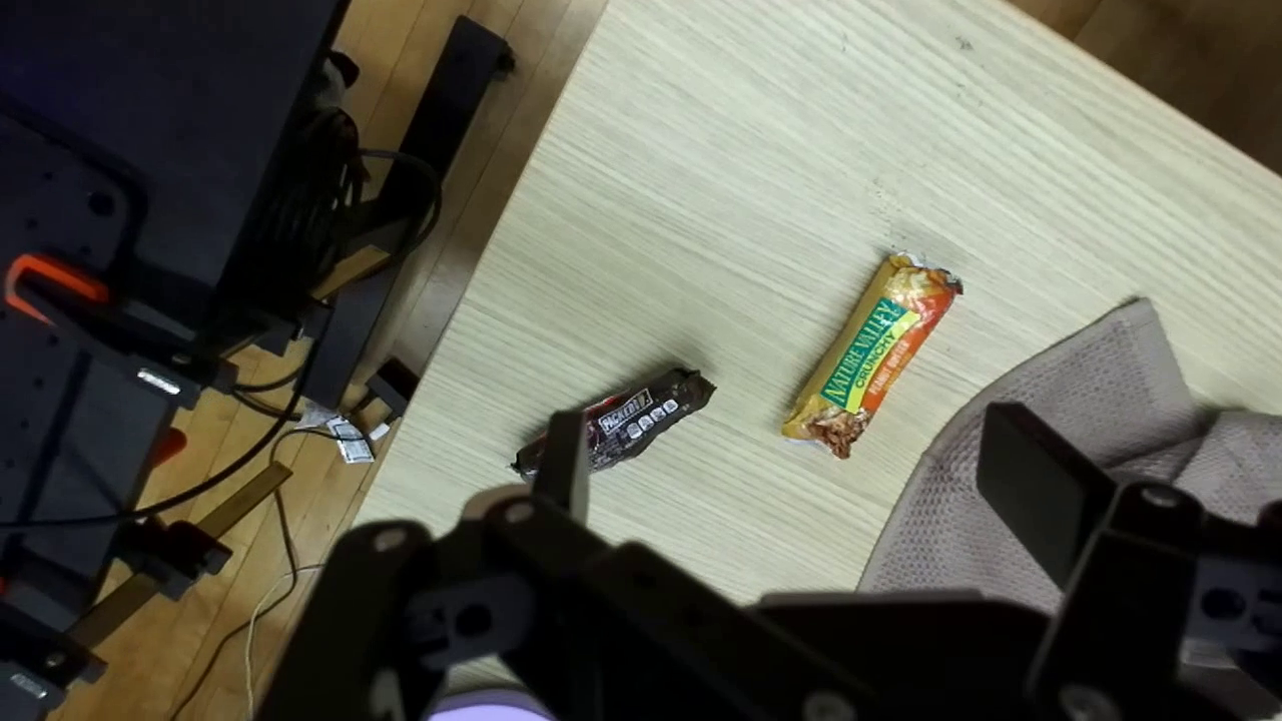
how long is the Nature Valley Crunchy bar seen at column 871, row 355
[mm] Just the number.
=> 120
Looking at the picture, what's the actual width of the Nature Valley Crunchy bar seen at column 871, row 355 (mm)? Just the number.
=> 41
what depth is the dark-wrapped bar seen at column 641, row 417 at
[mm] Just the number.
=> 415
